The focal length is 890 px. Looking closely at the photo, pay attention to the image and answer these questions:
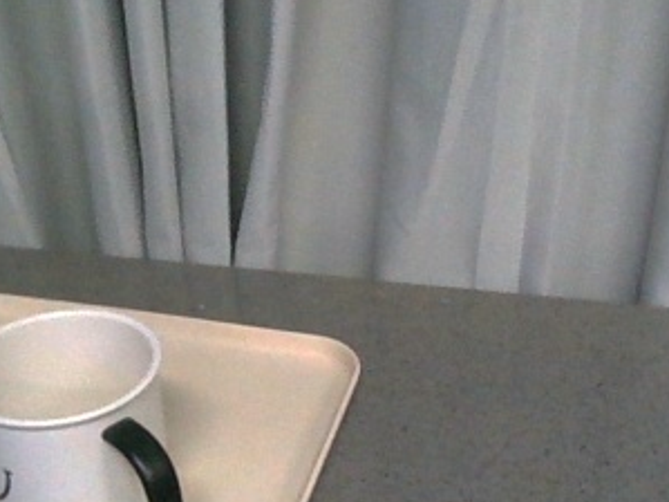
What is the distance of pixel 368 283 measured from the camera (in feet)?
2.19

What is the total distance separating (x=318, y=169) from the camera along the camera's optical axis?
2.096 ft

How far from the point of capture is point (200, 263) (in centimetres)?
69.6

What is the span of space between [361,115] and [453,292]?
143 millimetres

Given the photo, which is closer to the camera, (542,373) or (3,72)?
(542,373)

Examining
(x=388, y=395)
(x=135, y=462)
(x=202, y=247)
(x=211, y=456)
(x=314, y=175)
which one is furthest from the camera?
(x=202, y=247)

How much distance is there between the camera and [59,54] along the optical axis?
64.6cm

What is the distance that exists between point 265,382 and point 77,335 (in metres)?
0.14

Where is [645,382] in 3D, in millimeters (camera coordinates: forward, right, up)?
(542, 191, -81)

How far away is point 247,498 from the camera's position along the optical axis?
447 mm

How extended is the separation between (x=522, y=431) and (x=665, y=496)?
86 millimetres

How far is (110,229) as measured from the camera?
27.28 inches

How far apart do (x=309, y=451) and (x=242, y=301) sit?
0.605 feet

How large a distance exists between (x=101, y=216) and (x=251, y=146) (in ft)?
0.46

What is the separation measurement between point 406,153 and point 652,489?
0.885 ft

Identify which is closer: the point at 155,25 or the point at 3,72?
the point at 155,25

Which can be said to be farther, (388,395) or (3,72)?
(3,72)

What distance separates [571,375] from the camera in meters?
0.55

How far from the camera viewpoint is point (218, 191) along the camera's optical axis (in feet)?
2.15

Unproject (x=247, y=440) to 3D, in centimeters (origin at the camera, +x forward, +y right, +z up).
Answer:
(49.0, -4.9, -10.6)

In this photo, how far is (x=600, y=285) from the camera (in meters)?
0.64

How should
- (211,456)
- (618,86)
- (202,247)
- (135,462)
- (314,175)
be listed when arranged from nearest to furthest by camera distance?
1. (135,462)
2. (211,456)
3. (618,86)
4. (314,175)
5. (202,247)

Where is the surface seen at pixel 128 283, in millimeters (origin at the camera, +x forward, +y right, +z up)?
(670, -154, -25)
